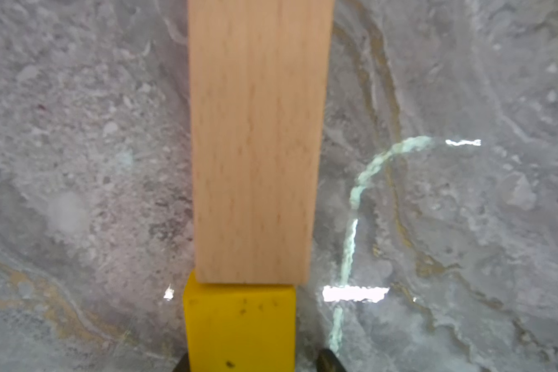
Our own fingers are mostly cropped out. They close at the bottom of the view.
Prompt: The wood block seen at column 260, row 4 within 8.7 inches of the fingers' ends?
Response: Yep

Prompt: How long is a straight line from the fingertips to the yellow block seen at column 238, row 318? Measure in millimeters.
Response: About 29 millimeters

